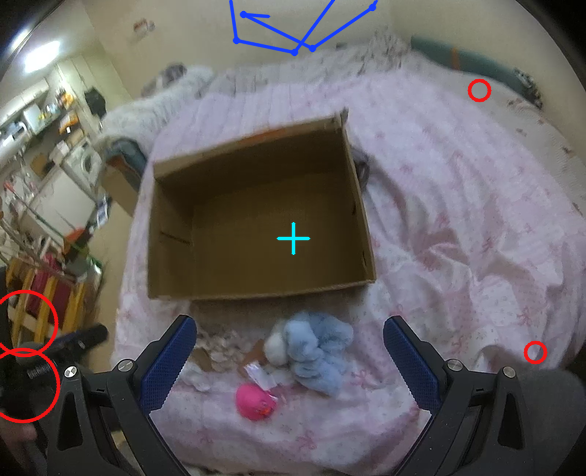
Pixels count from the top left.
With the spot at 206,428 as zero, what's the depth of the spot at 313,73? About 61.2 cm.
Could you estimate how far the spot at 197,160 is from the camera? About 26.6 cm.
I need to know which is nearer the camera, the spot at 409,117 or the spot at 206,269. The spot at 206,269.
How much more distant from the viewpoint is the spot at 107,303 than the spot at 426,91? About 56.3 cm.
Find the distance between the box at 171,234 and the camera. About 31.5 cm.
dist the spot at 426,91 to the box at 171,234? About 85.3 cm.
